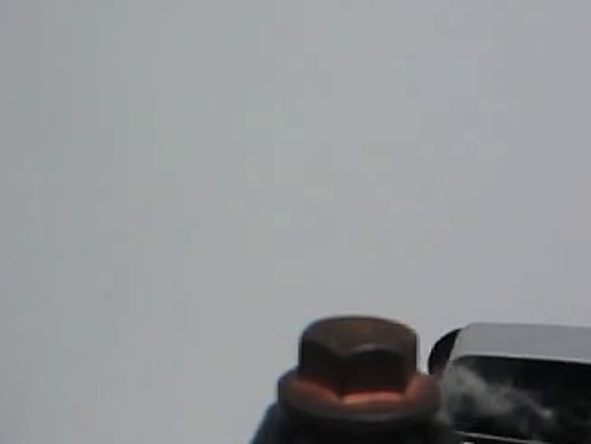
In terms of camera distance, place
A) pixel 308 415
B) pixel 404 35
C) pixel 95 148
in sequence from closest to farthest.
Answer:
pixel 308 415, pixel 404 35, pixel 95 148

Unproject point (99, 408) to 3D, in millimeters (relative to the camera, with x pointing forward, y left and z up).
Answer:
(748, 161, -153)

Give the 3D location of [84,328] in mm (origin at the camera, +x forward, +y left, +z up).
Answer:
(737, 170, -86)

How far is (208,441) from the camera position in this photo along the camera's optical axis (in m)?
0.72

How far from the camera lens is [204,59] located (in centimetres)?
64.8

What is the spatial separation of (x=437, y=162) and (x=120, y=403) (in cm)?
33.2

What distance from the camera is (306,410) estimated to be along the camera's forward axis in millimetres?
102

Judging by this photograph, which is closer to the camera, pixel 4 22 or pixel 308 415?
pixel 308 415

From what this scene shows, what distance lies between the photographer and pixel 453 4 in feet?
1.90

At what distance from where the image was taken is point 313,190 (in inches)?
25.27

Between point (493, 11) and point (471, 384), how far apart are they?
0.40 metres

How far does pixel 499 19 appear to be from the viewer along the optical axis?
1.874 ft

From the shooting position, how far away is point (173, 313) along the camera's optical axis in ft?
2.32

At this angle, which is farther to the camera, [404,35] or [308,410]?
[404,35]

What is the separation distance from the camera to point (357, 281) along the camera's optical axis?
0.65m

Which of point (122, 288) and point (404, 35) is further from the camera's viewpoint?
point (122, 288)

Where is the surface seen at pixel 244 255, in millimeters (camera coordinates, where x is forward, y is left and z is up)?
(673, 38, -25)

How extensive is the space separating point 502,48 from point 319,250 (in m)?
0.19

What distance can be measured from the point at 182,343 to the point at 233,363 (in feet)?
0.15

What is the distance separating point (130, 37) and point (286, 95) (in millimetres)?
127

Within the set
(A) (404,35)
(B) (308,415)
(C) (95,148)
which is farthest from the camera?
(C) (95,148)

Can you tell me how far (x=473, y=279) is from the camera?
614 mm

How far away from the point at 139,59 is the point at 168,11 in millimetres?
43
